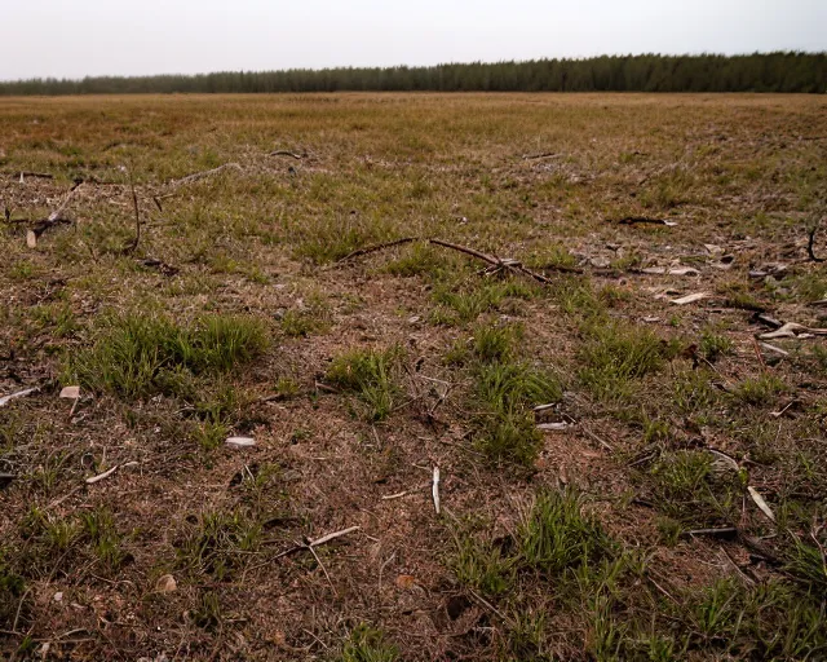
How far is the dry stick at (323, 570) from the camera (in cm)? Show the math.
Opposite edges: (306, 538), (337, 593)
True size ≈ 28.2 cm
Size in the image = √((337 - 306)² + (593 - 538)²) = 63 px
Focal length ≈ 520 px
Distance from the camera = focal length × true size / size in the image = 520 × 28.2 / 63 = 232.8 cm
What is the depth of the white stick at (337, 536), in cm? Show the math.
Opposite edges: (309, 545), (359, 526)
True size ≈ 25.6 cm
Size in the image = √((359 - 309)² + (545 - 526)²) = 53 px
Distance from the camera = focal length × true size / size in the image = 520 × 25.6 / 53 = 251.2 cm
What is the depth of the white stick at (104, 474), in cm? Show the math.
Opposite edges: (85, 482), (118, 467)
True size ≈ 19.3 cm
Size in the image = √((118 - 85)² + (482 - 467)²) = 36 px
Distance from the camera = focal length × true size / size in the image = 520 × 19.3 / 36 = 278.8 cm
